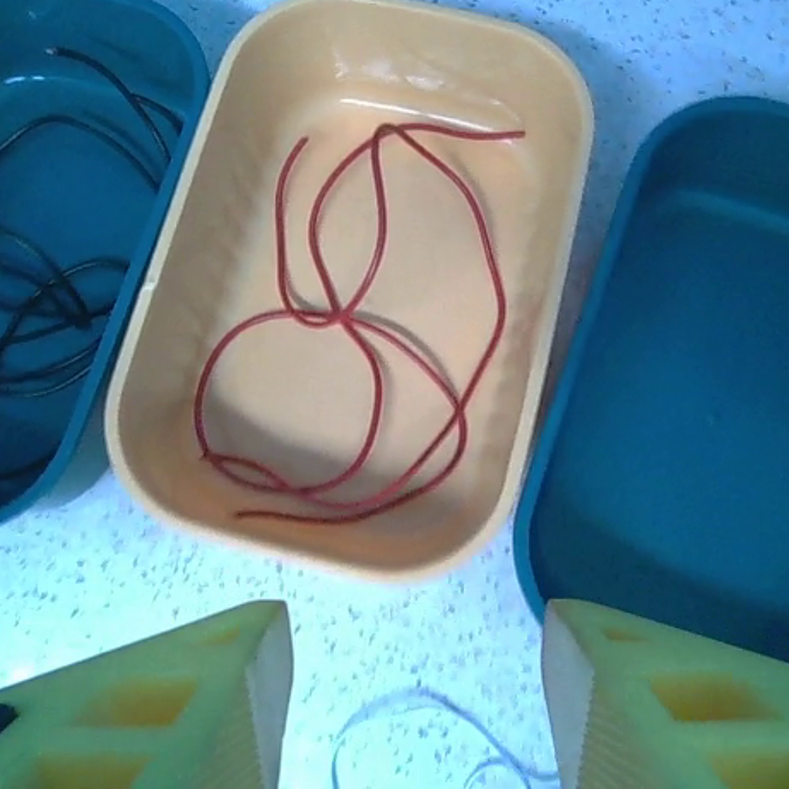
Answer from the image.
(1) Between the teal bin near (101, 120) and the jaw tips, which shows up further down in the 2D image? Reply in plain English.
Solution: The jaw tips are further down in the 2D image.
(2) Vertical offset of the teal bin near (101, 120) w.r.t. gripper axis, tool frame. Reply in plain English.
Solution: About 4.2 cm up.
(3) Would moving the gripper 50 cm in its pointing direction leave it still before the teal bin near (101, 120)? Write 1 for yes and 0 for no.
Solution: 0
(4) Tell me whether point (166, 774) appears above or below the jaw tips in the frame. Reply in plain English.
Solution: In the frame, point (166, 774) is below the jaw tips.
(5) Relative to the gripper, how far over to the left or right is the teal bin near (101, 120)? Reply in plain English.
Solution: 16.5 cm to the left or so.
